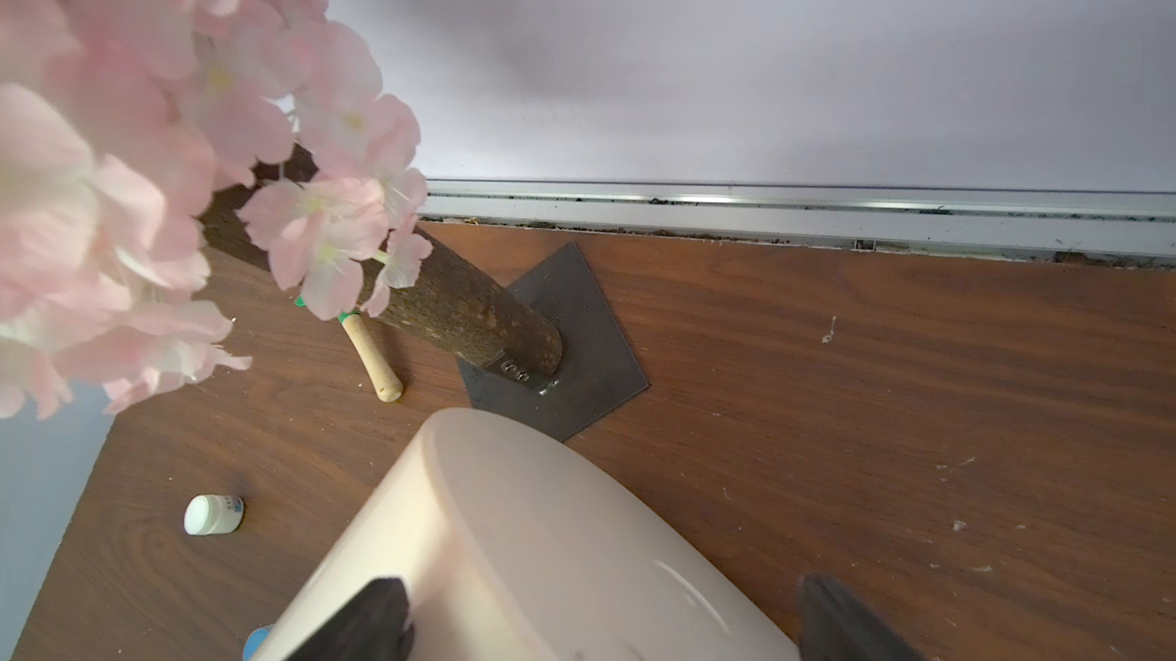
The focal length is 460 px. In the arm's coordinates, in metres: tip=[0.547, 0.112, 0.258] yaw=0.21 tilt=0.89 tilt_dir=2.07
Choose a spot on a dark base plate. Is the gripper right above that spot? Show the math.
Dark base plate: pixel (601, 355)
Spot straight below the gripper: (703, 562)
Offset right in the image ~ -0.065 m
Offset up in the image ~ 0.138 m
Image right, in the arm's axes = (cos(yaw), sin(yaw)) = (cos(0.21), sin(0.21)) = (0.978, 0.208)
Image up, in the arm's axes = (-sin(yaw), cos(yaw)) = (-0.208, 0.978)
Move = offset right * image right + offset up * image up = -0.065 * (0.978, 0.208) + 0.138 * (-0.208, 0.978) = (-0.092, 0.121) m
Target = tip + move = (0.547, 0.112) + (-0.092, 0.121) = (0.455, 0.233) m
Length of the move = sqrt((-0.092)**2 + 0.121**2) = 0.152 m
Lined up (within 0.02 m)? 0.152 >= 0.02, so no
